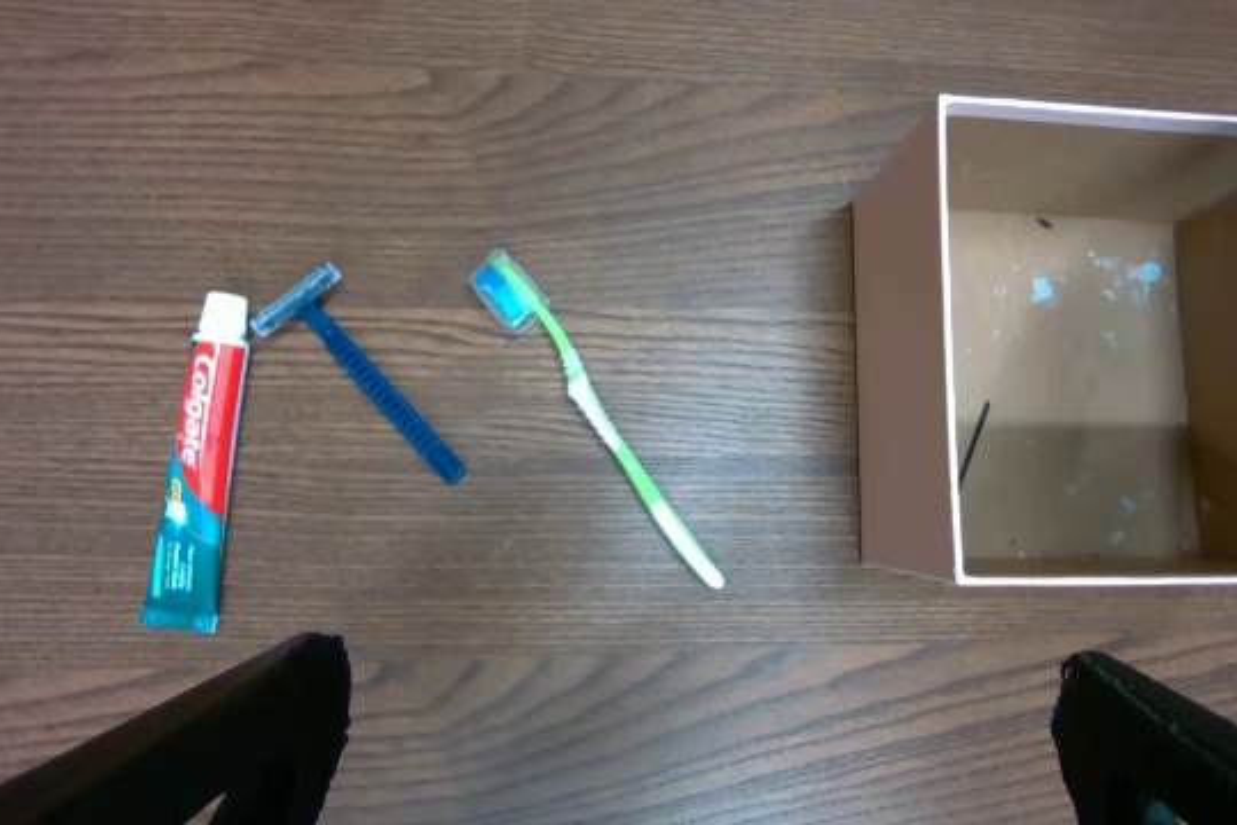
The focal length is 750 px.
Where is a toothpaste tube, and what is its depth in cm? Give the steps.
Pixel: (179, 608)
Opposite edges: (177, 628), (217, 293)
Apparent size = √((217 - 177)² + (628 - 293)²) = 337 px
True size ≈ 14.4 cm
Distance from the camera = focal length · true size / apparent size = 750 · 14.4 / 337 = 32.0 cm
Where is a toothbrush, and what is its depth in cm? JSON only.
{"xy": [505, 287], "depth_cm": 34.5}
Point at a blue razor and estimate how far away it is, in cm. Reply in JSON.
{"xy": [296, 305], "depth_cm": 32.9}
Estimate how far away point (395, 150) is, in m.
0.359
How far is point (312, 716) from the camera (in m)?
0.087
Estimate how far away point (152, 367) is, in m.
0.332
